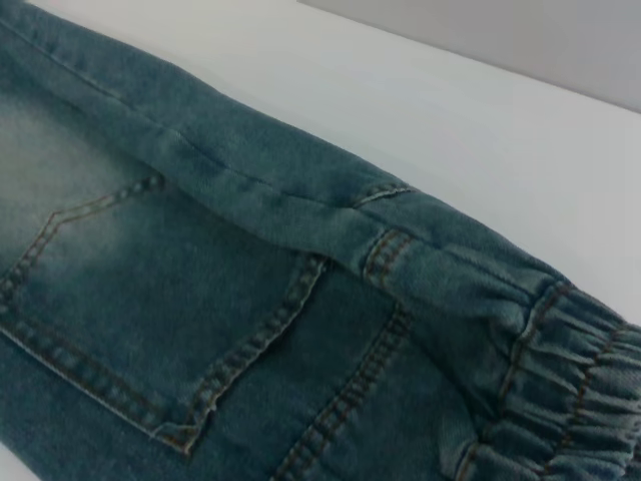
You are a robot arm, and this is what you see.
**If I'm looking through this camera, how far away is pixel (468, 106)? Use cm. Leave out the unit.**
33.4

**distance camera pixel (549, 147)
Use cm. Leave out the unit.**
31.4

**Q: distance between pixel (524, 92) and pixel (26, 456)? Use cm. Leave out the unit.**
29.8

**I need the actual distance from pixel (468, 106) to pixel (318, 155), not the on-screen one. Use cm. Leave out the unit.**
9.1

